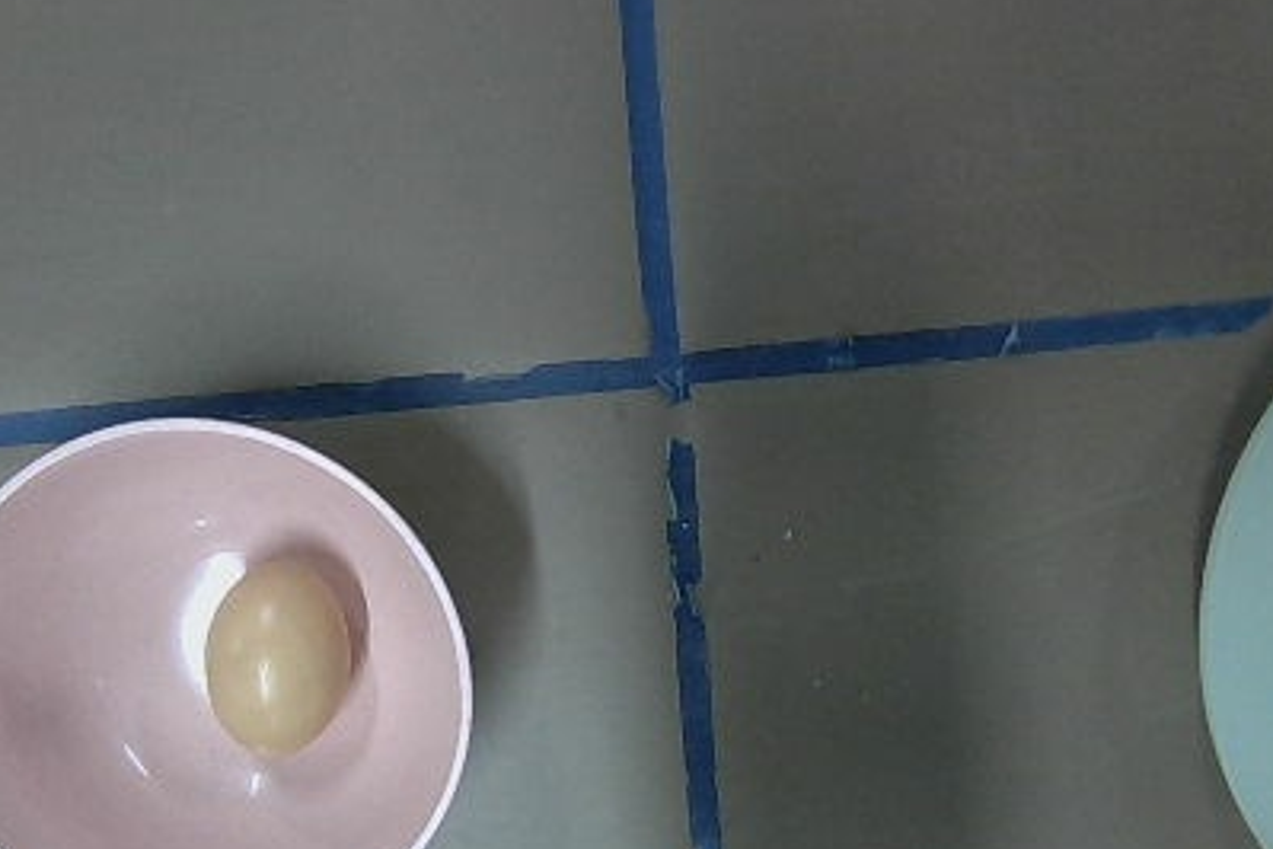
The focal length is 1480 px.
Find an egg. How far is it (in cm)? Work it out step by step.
Position in the image: (279, 646)
Edges: (277, 560), (277, 754)
Apparent size = 754 - 560 = 194 px
Actual size: about 5.8 cm
Depth = focal length * actual size / apparent size = 1480 * 5.8 / 194 = 44.2 cm
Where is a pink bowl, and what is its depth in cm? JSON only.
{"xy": [94, 773], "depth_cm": 44.9}
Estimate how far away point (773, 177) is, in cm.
43.9
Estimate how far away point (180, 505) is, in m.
0.441
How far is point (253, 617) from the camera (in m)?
0.431
